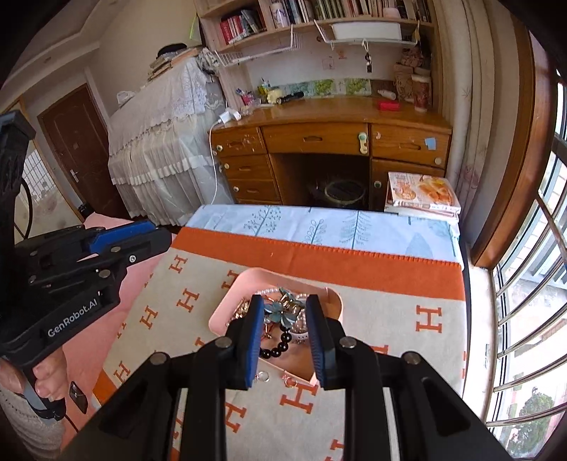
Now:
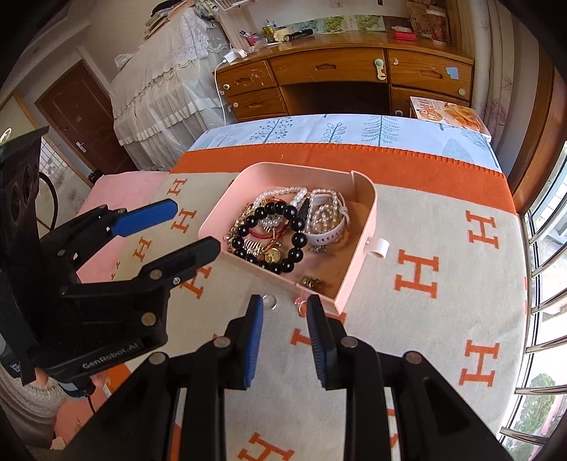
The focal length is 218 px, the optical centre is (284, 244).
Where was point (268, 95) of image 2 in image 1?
[257, 161]
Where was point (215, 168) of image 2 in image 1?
[213, 253]
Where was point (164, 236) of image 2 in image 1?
[170, 310]
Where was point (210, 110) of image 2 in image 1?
[202, 168]
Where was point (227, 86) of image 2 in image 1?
[220, 147]
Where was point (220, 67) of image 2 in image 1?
[215, 128]
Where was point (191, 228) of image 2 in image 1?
[196, 310]
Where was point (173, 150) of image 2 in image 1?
[164, 201]
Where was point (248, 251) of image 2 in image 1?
hidden
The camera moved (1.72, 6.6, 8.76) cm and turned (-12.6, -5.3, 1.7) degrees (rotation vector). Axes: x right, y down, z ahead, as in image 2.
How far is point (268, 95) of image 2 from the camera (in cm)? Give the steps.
Same point in image 1: (257, 161)
Lens distortion: too large to triangulate
Estimated depth ≈ 87.3 cm
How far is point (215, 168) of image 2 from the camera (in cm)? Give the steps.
Same point in image 1: (213, 253)
Lens distortion: too large to triangulate
Estimated depth ≈ 38.3 cm
